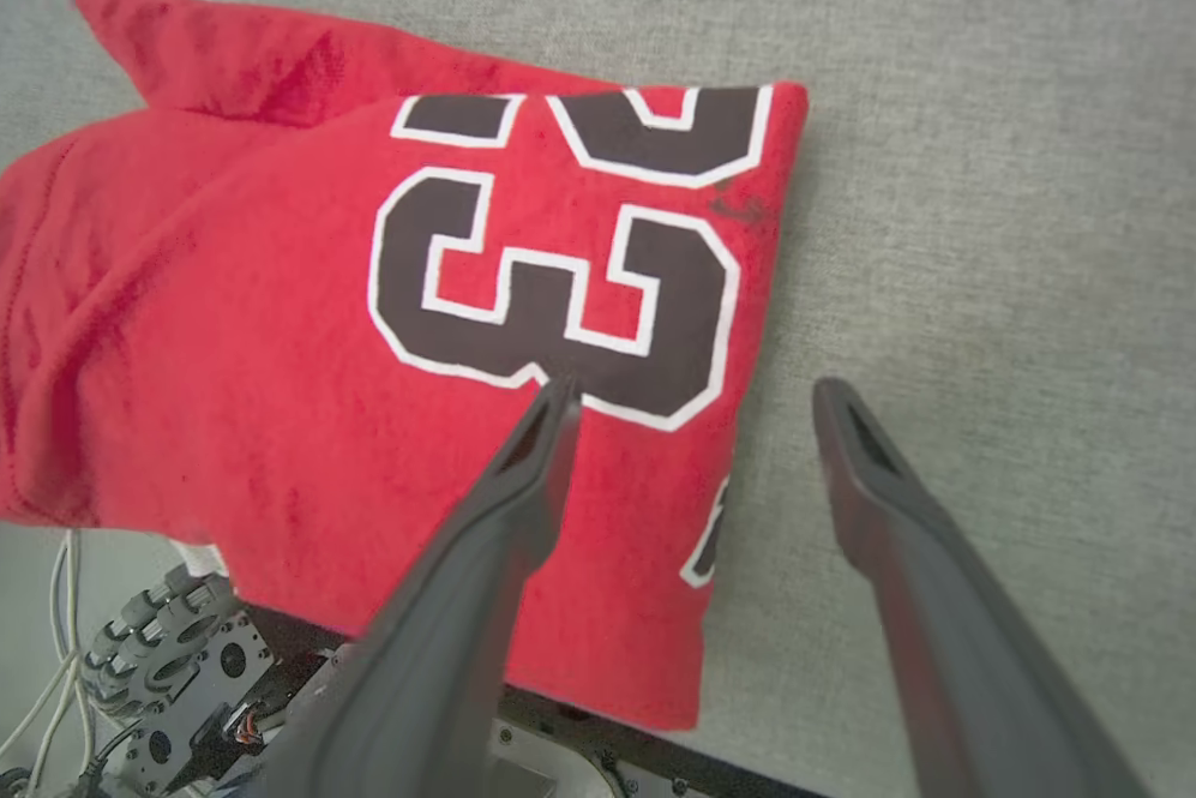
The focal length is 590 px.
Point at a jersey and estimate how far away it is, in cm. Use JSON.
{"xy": [221, 295], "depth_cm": 14.6}
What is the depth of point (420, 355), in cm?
13.2
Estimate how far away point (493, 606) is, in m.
0.07
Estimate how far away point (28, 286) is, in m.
0.16
